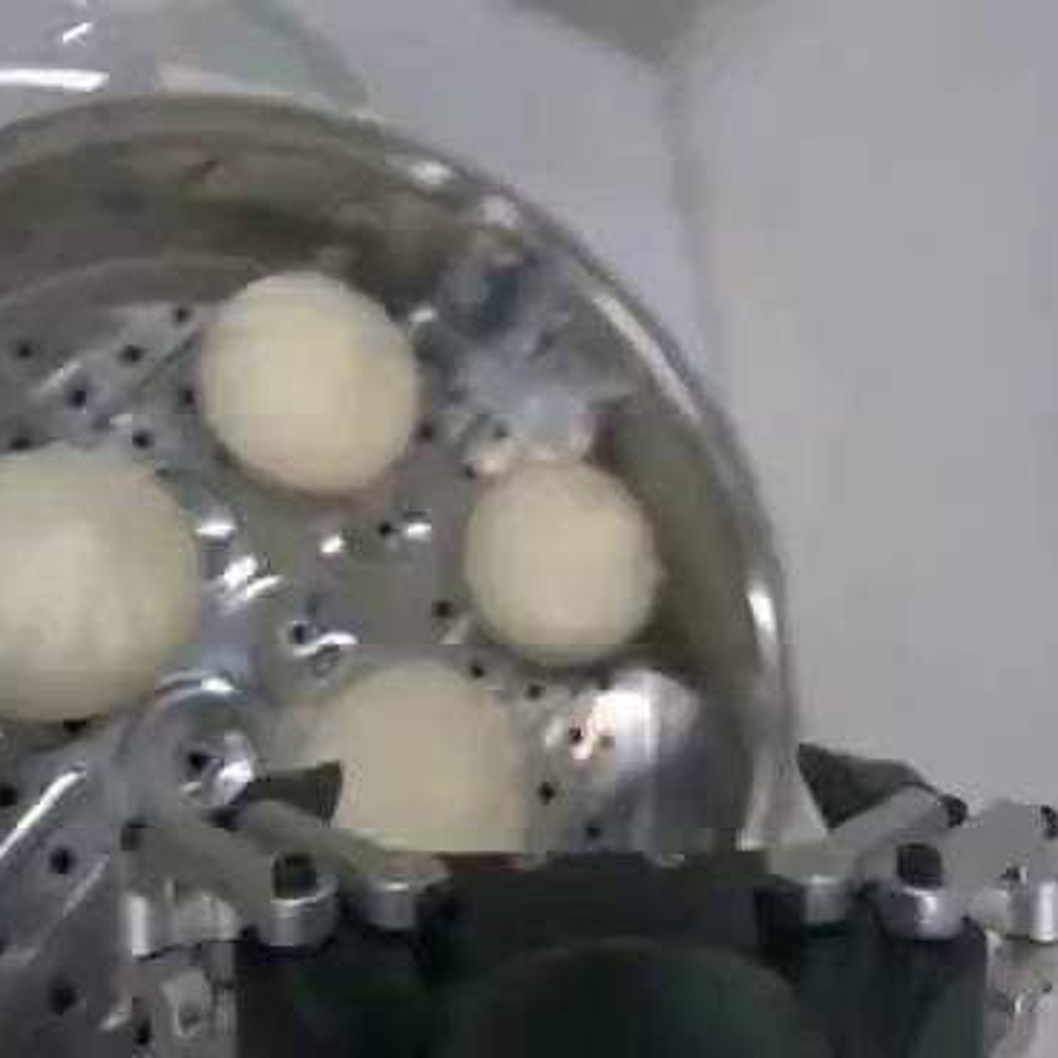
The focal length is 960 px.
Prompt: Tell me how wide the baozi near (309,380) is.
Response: about 7.2 cm

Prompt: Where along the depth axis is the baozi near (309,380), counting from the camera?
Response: about 30.2 cm

